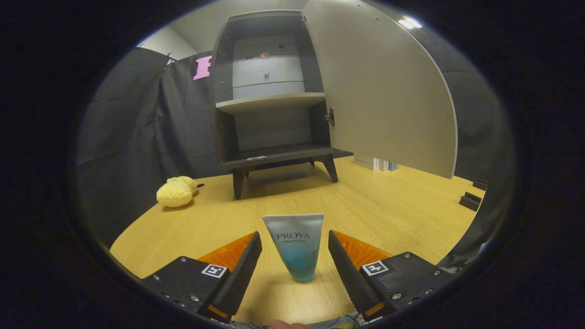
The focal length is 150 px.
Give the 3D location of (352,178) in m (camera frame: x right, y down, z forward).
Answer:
(0.204, 0.053, 0.514)

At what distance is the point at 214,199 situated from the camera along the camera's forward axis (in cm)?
43.9

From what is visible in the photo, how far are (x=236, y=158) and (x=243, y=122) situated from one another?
0.810 feet

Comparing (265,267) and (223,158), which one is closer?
(265,267)

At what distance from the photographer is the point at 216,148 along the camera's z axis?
0.371 meters

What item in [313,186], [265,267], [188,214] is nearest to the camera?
[265,267]

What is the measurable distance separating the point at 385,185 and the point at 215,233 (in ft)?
1.645

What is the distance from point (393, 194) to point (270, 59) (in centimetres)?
87.5

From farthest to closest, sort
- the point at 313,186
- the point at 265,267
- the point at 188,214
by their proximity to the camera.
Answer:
the point at 313,186, the point at 188,214, the point at 265,267

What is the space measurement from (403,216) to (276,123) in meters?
0.617

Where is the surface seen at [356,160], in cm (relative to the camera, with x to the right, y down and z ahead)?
(29.8, -3.2, 69.6)

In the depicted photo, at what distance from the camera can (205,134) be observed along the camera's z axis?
2.235 feet

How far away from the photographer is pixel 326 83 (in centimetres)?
37.9

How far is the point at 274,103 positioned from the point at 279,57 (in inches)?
17.67

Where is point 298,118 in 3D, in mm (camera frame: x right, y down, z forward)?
(7, -251, 646)

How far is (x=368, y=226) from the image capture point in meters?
0.245

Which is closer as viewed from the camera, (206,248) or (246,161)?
(206,248)

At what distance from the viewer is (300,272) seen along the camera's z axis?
0.395 feet

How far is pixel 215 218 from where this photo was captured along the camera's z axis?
0.318m

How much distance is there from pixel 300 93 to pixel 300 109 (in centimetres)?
25.2

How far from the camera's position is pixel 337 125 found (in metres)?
0.391

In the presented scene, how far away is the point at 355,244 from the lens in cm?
10.2

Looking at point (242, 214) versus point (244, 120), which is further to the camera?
point (244, 120)
